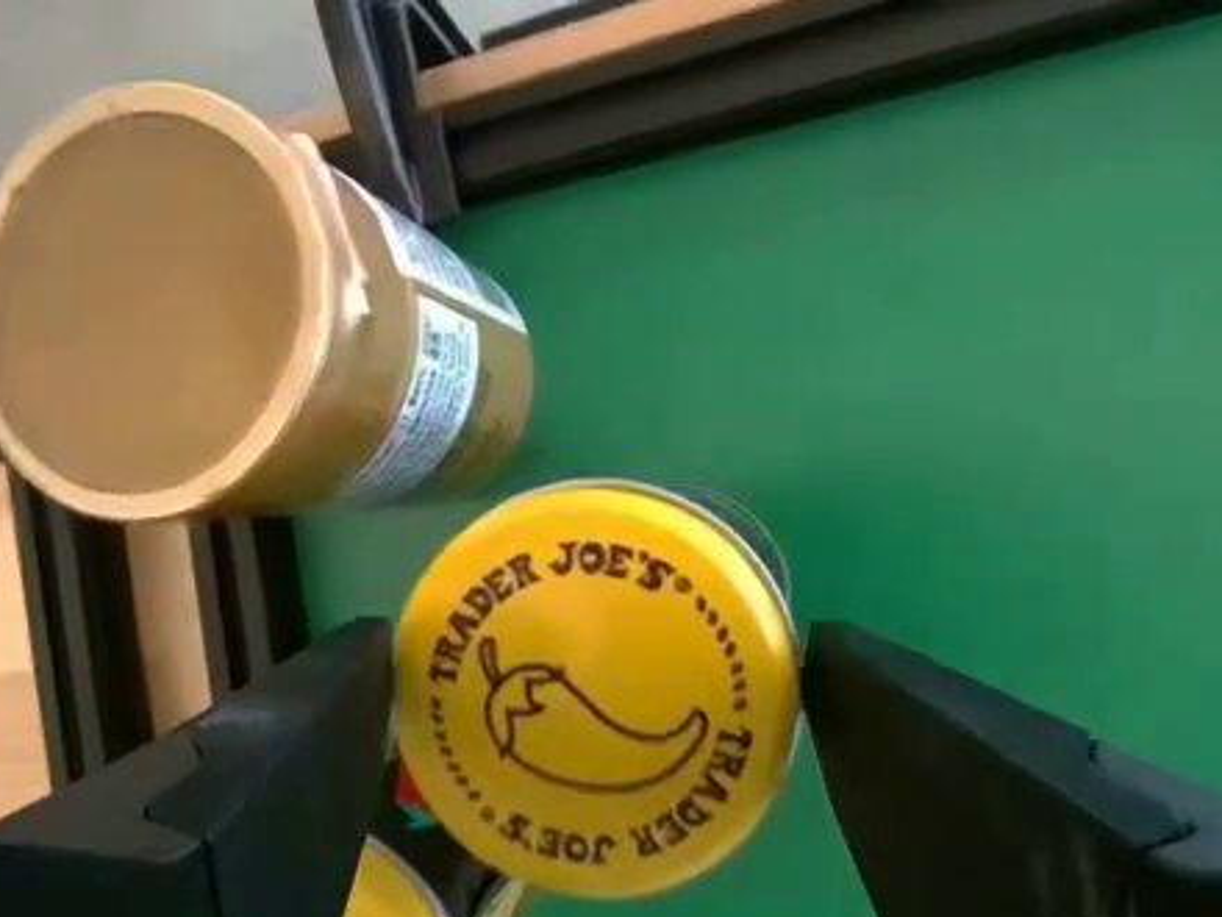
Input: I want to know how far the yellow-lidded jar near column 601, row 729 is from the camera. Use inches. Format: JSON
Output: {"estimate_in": 3.9}
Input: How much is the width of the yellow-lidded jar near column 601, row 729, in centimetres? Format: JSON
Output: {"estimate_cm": 4.4}
